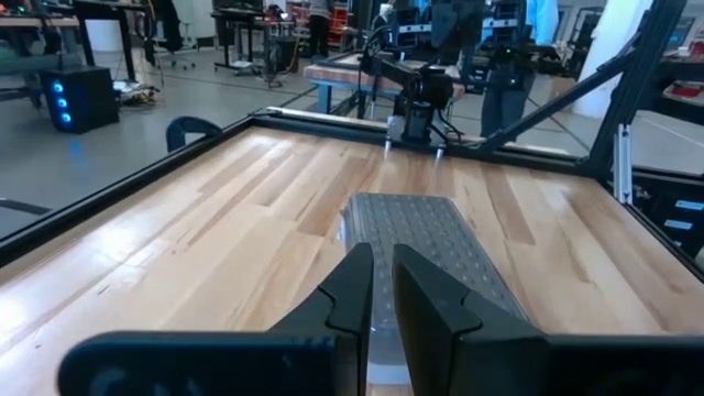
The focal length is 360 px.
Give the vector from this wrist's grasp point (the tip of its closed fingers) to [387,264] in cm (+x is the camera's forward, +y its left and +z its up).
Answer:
(17.4, -1.6, -3.1)

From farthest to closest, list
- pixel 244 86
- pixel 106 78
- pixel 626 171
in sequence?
pixel 244 86 → pixel 106 78 → pixel 626 171

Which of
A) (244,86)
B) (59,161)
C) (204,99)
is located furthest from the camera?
(244,86)

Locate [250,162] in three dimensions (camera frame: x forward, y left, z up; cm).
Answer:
(62.0, 18.2, 6.8)

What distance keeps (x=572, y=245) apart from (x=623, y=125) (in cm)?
33.3

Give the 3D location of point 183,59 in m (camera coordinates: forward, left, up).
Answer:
(5.069, 2.462, 2.031)

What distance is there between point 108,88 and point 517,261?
3.542 metres

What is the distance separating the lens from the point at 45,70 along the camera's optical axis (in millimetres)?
2647

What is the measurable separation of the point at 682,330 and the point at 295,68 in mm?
4444

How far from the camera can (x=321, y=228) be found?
45.1 centimetres

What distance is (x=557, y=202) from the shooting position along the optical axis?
57.0cm

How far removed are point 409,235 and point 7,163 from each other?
3022mm

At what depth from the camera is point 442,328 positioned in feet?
0.216

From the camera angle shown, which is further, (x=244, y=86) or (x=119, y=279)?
(x=244, y=86)

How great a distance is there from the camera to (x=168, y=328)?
29.6cm

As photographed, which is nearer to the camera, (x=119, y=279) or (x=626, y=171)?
(x=119, y=279)

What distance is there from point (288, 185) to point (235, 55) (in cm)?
473.1

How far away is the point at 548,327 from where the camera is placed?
1.075 feet

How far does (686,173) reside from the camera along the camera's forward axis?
2.157 ft

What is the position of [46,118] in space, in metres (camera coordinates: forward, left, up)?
(3.084, 2.698, 0.729)

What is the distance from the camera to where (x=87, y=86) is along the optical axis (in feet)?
9.153

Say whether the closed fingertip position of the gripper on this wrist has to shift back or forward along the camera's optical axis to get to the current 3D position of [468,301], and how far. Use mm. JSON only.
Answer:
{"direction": "back", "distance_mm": 40}

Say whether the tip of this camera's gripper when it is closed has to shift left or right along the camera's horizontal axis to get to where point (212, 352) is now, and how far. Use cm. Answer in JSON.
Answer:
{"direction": "left", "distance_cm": 2.4}

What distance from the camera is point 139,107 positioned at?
3588 millimetres

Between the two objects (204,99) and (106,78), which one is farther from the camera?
(204,99)

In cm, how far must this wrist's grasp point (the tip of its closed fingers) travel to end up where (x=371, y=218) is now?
24.2

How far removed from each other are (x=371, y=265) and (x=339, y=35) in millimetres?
4571
